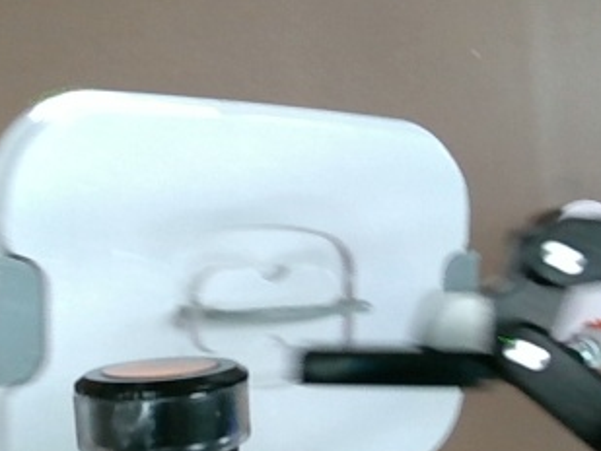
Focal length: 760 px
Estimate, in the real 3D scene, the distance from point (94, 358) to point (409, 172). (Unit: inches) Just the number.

10

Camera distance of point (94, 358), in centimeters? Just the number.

39

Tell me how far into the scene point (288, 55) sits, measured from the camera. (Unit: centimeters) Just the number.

64

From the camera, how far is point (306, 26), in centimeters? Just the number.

65

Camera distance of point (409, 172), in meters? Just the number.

0.51

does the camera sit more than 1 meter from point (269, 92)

Nope.

